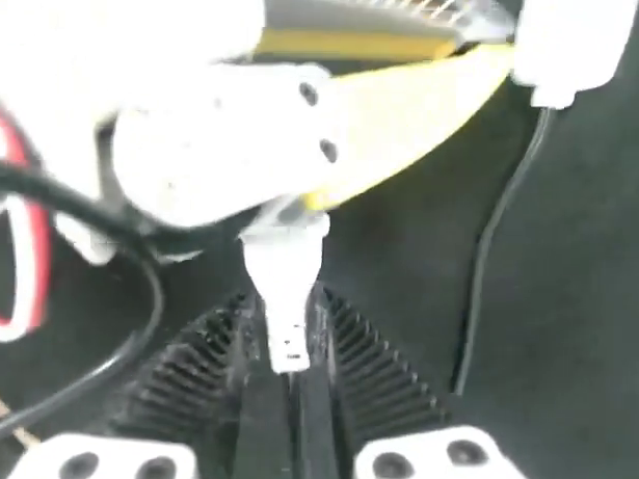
Q1. How far does the camera sit from point (385, 274)? Reply in plain English.
A1. Depth: 20.1 centimetres.

Q2. Along the viewing direction, how far away is point (335, 250)? Reply in plain English.
A2. 19.7 centimetres from the camera.

Q3. Estimate the distance from the camera to point (265, 245). Reply in plain English.
A3. 12.1 centimetres.

Q4. What's the distance from my viewpoint to point (155, 381)? Reply in plain English.
A4. 9.2 centimetres, roughly.

Q5. Can you see whether point (434, 206) or point (588, 462) is farther from the camera? Reply in plain English.
A5. Point (588, 462) sits farther back.

Q6. How far do you reckon point (588, 462) is from point (265, 245)? Reply in plain English.
A6. Approximately 21.1 centimetres.

Q7. How much distance separates the camera from point (555, 262)? Reply in plain English.
A7. About 20.5 centimetres from the camera.

